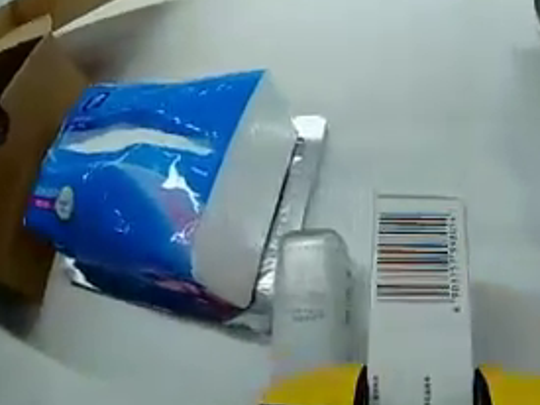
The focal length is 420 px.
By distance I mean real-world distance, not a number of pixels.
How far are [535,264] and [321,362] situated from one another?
0.10 metres

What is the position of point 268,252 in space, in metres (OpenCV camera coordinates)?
(-0.001, 0.024, 0.198)

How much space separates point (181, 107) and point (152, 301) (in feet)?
0.33

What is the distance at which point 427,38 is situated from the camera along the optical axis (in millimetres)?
240

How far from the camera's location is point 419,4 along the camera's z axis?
260mm

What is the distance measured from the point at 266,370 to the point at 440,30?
0.23 m

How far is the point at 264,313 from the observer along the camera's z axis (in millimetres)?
188

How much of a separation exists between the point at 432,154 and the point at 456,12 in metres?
0.12

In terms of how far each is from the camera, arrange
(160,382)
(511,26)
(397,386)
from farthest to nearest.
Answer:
(511,26) → (160,382) → (397,386)

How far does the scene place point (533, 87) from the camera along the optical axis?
0.20 metres

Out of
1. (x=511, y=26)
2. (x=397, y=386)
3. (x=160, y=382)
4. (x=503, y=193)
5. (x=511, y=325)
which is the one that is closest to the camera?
(x=397, y=386)

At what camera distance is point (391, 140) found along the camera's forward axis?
211 millimetres

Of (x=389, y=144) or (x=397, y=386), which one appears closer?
(x=397, y=386)

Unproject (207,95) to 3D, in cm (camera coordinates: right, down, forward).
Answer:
(-3.1, -4.8, 18.6)

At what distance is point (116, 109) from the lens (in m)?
0.21

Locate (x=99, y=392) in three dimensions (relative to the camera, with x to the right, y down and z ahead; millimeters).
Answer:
(-106, 104, 206)

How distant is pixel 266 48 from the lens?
0.940ft

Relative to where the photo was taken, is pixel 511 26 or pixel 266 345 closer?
pixel 266 345

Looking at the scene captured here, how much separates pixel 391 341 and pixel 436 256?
2.9cm

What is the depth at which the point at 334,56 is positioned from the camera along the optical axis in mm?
258

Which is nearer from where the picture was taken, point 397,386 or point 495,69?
point 397,386

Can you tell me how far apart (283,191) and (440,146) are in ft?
0.28

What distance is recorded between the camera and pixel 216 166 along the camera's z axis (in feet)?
0.54
